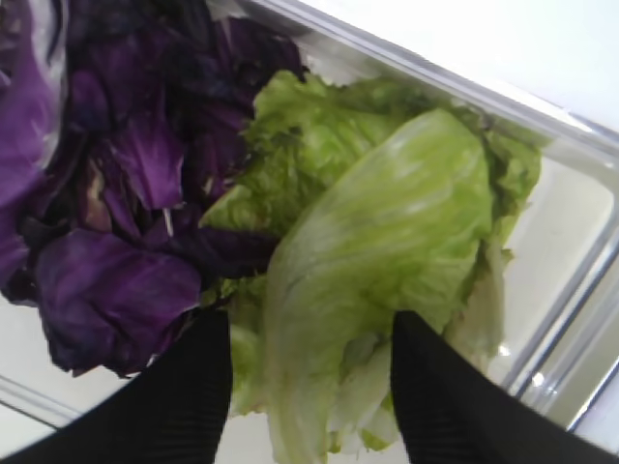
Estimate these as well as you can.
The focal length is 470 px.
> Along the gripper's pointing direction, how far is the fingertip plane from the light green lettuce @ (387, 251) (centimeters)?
around 1.0 centimeters
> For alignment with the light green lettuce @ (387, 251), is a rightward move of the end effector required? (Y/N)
Y
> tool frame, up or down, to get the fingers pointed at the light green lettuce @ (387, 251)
up
